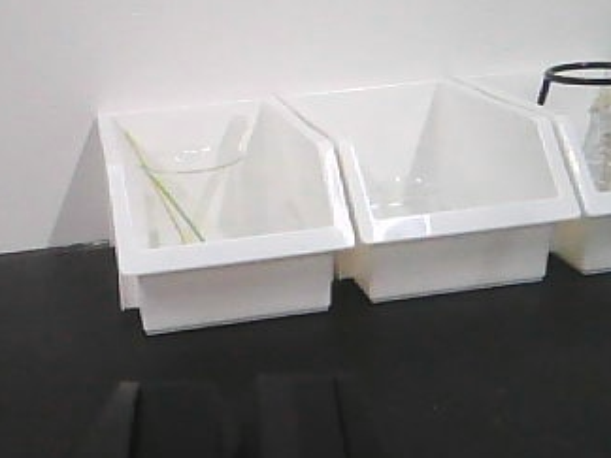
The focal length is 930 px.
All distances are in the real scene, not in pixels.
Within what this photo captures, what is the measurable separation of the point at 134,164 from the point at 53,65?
0.174 m

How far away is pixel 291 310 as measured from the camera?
643 millimetres

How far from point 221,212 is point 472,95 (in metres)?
0.231

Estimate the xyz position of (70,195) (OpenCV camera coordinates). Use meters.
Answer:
(-0.204, -0.030, 0.795)

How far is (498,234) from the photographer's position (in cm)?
65.9

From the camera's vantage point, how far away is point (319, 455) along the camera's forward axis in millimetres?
96

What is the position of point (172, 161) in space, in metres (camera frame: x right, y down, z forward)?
(-0.114, -0.058, 0.791)

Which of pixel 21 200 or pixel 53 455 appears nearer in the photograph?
pixel 53 455

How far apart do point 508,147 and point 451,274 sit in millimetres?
114

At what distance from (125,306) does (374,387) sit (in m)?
0.211

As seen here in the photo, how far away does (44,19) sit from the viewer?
74.4 cm

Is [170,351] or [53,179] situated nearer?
[170,351]

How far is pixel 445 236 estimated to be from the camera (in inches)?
24.86

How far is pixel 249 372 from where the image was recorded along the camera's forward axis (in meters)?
0.568

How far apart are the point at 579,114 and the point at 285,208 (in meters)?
0.244

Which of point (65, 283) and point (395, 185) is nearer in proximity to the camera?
point (65, 283)

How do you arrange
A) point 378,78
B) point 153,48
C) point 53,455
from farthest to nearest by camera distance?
point 378,78
point 153,48
point 53,455

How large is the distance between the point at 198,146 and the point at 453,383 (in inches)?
13.55

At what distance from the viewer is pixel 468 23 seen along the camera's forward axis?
0.842m

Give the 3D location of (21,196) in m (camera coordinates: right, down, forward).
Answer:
(-0.244, -0.028, 0.785)

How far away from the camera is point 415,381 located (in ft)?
1.811

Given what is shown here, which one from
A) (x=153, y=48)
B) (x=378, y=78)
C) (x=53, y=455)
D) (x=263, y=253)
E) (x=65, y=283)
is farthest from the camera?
(x=378, y=78)

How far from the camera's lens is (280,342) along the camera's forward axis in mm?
607
